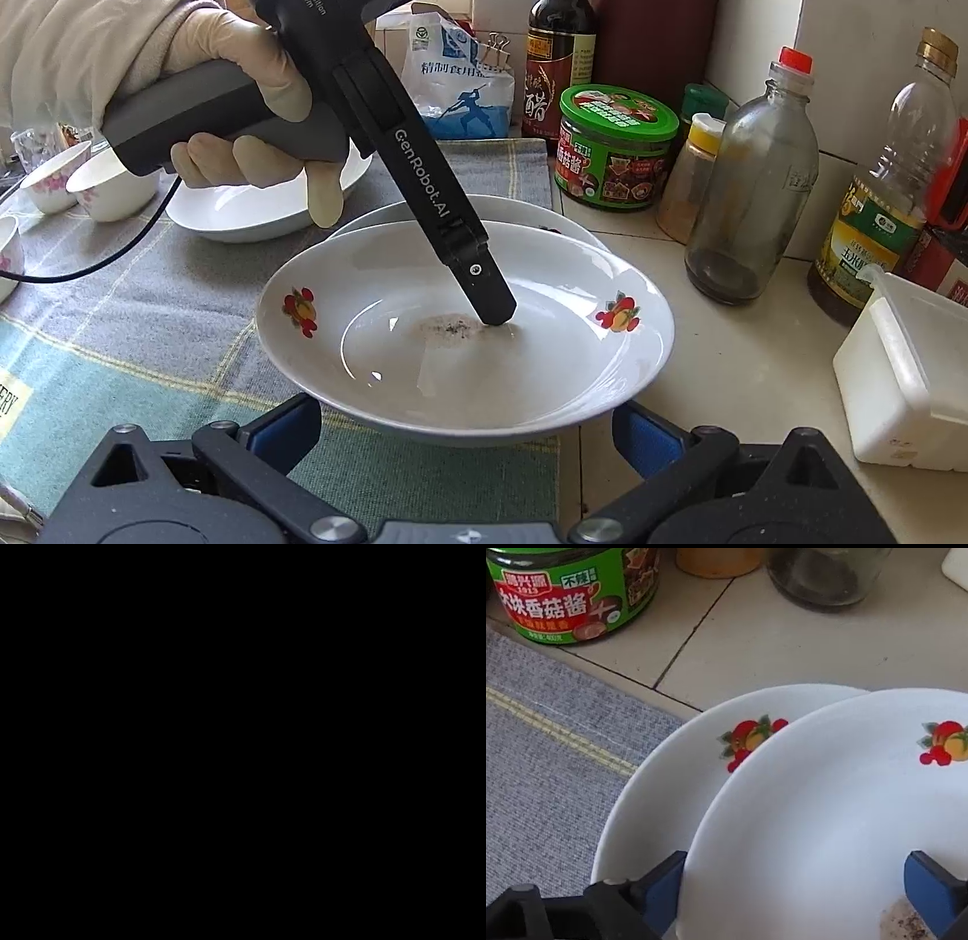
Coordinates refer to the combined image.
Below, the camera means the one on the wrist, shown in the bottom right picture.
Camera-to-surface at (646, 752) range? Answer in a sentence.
From the lens, the surface at (646, 752) is about 19.2 cm away.
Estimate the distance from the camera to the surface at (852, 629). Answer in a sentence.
Measured from the camera, the surface at (852, 629) is 23.7 cm away.
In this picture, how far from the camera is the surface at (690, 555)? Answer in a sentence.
The range from the camera to the surface at (690, 555) is 23.3 cm.
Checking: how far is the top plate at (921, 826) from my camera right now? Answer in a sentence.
The camera sees the top plate at (921, 826) at a depth of 15.4 cm.
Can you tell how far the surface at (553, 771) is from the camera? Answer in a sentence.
The depth of the surface at (553, 771) is 18.5 cm.
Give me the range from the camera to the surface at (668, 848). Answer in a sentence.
The surface at (668, 848) has a depth from the camera of 15.0 cm.
